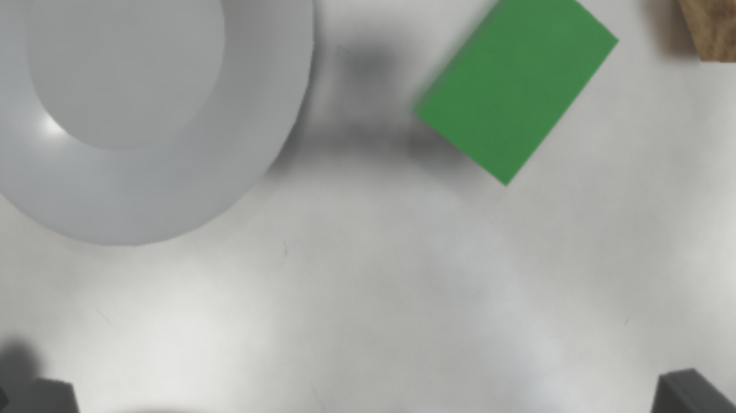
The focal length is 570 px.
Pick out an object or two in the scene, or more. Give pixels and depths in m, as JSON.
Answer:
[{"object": "block", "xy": [516, 74], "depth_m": 0.176}, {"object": "plate", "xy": [130, 42], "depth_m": 0.191}]

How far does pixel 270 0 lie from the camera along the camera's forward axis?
0.588 ft

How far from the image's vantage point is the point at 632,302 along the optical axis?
0.727ft

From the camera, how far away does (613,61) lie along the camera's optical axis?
19.7cm

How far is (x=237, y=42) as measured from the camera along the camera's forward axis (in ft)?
0.62

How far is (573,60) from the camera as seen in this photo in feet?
0.57

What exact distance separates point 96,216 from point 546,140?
170 mm

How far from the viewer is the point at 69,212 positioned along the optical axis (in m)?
0.20

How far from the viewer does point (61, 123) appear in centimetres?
19.8

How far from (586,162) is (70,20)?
20.4 centimetres

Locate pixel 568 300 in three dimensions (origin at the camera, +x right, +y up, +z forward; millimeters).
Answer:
(81, -39, 221)

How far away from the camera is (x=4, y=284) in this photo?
0.22 meters

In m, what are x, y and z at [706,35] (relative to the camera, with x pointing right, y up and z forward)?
(0.128, 0.063, 0.182)
